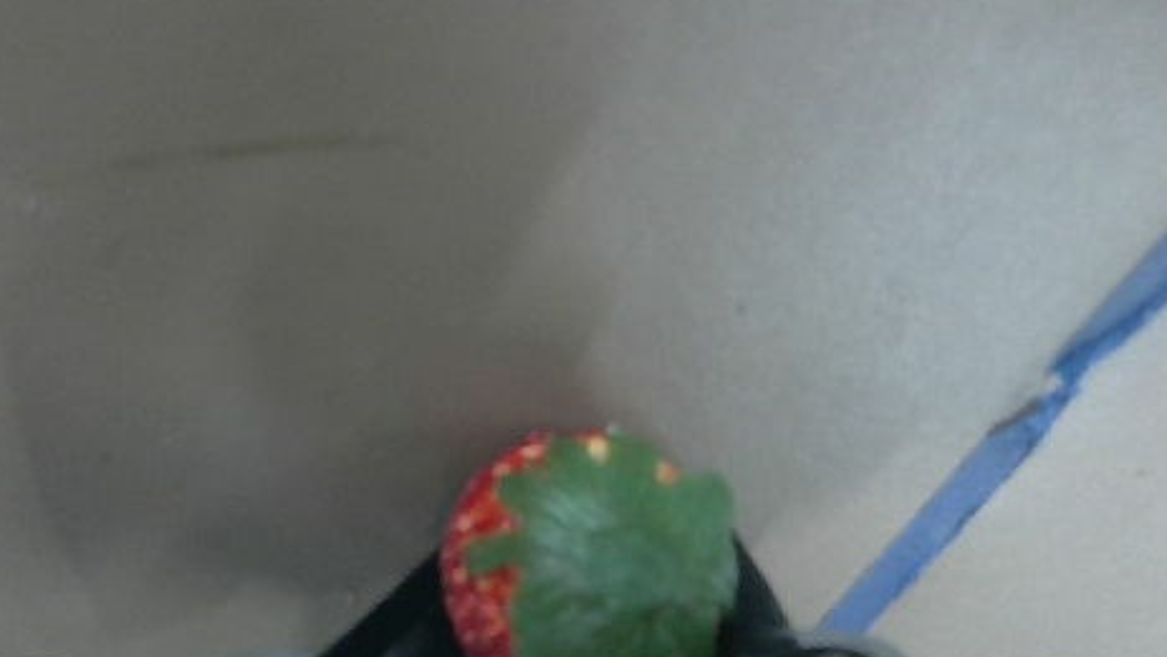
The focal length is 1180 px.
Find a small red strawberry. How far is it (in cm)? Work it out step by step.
Pixel: (589, 569)
Endpoints: (448, 529), (719, 619)
Size in the image = sqrt((719 - 448)^2 + (619 - 529)^2) = 286 px
Actual size: about 3.1 cm
Depth = focal length * actual size / size in the image = 1180 * 3.1 / 286 = 12.8 cm
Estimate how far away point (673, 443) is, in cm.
14.1
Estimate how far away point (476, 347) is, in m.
0.124
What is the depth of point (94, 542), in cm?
12.7
